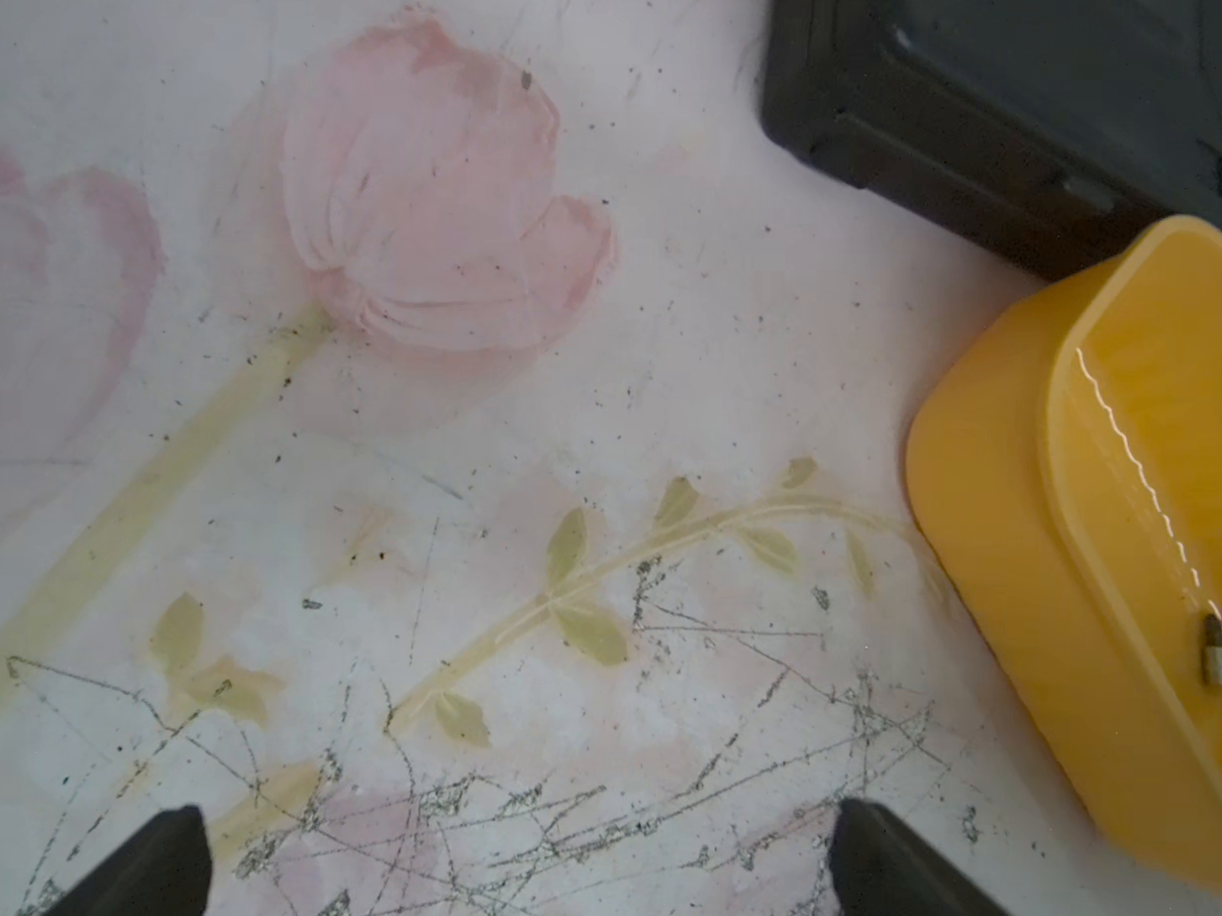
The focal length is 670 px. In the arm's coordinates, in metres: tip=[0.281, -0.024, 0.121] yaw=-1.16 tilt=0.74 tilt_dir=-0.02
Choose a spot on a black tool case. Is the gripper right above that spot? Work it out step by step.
Black tool case: at (1021, 46)
Spot straight below the gripper: (389, 727)
Error right in the image ≈ 0.197 m
Error up in the image ≈ 0.210 m
Image right, in the arm's axes = (cos(yaw), sin(yaw)) = (cos(-1.16), sin(-1.16)) = (0.399, -0.917)
Image up, in the arm's axes = (-sin(yaw), cos(yaw)) = (0.917, 0.399)
Move = error right · image right + error up · image up = 0.197 · (0.399, -0.917) + 0.210 · (0.917, 0.399) = (0.271, -0.097) m
Goal = tip + move = (0.281, -0.024) + (0.271, -0.097) = (0.552, -0.121) m
Length of the move = √(0.271² + (-0.097)²) = 0.288 m
Lined up (within 0.02 m)? 0.288 ≥ 0.02, so no
